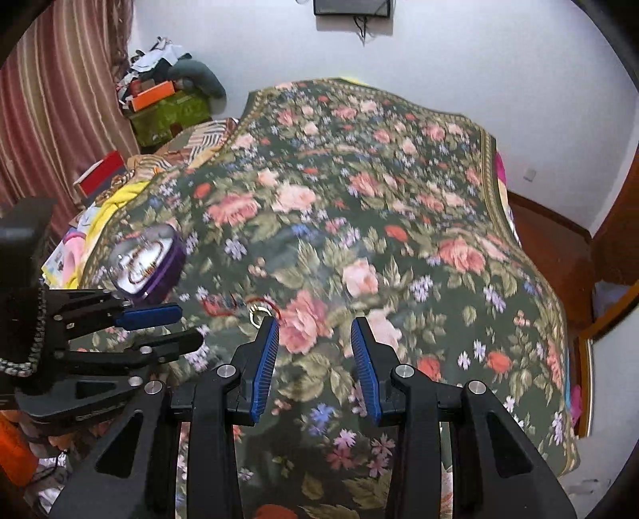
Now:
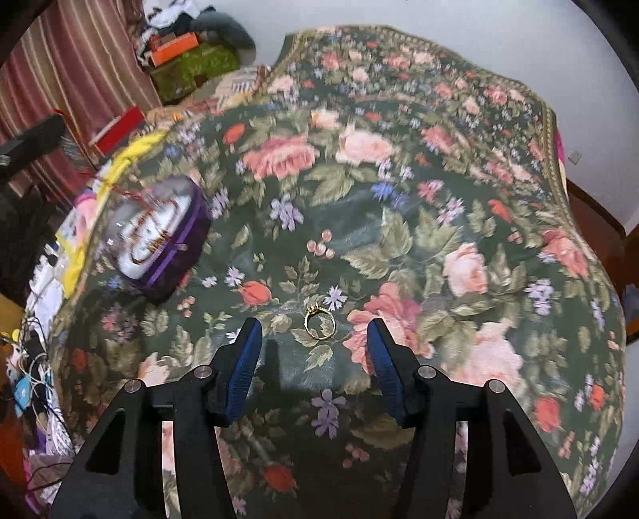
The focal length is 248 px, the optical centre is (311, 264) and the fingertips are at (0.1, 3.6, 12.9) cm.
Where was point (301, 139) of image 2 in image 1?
[249, 195]
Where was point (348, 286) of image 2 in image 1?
[275, 294]
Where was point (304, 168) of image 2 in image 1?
[249, 217]
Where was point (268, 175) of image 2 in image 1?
[224, 223]
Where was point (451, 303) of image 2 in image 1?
[349, 301]
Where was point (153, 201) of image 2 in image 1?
[144, 241]
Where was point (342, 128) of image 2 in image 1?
[279, 184]
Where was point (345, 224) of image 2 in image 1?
[274, 253]
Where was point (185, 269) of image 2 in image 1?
[168, 289]
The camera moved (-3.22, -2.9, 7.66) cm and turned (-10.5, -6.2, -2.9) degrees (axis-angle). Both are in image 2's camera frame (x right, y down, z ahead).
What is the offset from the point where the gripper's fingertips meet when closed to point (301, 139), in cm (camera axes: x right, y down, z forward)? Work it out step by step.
Same point in image 1: (249, 195)
Lens distortion: too large to triangulate
Depth by eye ~ 20.0 cm
Right of the camera ~ -0.9 cm
Down from the camera ~ -11.1 cm
Offset = (right, down, depth) - fingertips = (-0.9, -11.1, 20.0) - (0.1, 3.6, 12.9) = (-1.0, -14.7, 7.1) cm
If I closed now, would that point be between the fingertips? no
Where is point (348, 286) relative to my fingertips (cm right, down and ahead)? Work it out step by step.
Same point in image 1: (275, 294)
Lens distortion: small
With the camera's turn undone = (275, 294) rotated by (10.5, 6.2, 2.9) degrees = (302, 247)
Shift in x = 302 - 348 = -46 px
Pixels from centre = 302 - 311 = -9 px
Depth = (focal length * move right - pixels from centre * move ahead) / shift = (248 * (-3.22) - (-9) * 7.66) / (-46) = (-798.56 - (-68.94)) / (-46) = -729.62 / (-46) = 15.9 cm
Right of the camera = (x - centre x) * depth / focal length = (348 - 311) * 15.9 / 248 = 2.4 cm
Down from the camera = (y - centre y) * depth / focal length = (286 - 264) * 15.9 / 248 = 1.4 cm
Offset = (right, down, depth) - fingertips = (2.4, 1.4, 15.9) - (0.1, 3.6, 12.9) = (2.3, -2.2, 3.0) cm
If I closed now, would that point be between the fingertips? no
